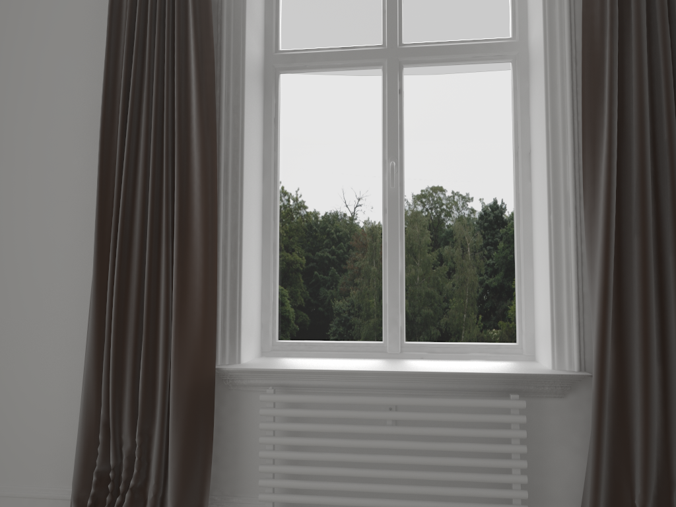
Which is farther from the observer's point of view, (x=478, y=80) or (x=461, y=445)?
(x=478, y=80)

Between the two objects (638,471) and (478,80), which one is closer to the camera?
(638,471)

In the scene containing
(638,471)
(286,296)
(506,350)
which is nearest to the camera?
(638,471)

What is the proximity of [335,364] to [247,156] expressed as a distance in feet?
2.84

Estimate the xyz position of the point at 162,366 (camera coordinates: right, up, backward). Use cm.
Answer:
(-61, -39, -202)

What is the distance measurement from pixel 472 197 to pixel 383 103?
1.79ft

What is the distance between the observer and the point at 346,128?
2.52 metres

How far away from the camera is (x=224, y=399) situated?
7.02 feet

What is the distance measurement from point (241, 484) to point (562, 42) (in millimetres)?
1952

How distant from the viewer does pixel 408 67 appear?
250cm

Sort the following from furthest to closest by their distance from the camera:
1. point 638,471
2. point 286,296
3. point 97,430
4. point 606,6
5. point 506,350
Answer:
point 286,296
point 506,350
point 97,430
point 606,6
point 638,471

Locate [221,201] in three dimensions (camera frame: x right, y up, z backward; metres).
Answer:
(-0.44, 0.19, -2.19)

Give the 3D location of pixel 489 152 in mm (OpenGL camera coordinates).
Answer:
(629, 418, -2432)

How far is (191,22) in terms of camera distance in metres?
2.15

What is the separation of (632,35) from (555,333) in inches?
39.9

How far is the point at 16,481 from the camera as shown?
222 cm

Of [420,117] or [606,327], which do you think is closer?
[606,327]

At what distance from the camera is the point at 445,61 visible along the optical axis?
97.1 inches

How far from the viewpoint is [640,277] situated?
183cm

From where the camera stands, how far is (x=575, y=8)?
2075 mm

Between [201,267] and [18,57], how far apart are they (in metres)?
1.21

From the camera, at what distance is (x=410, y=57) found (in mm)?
2472

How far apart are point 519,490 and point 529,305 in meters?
0.73
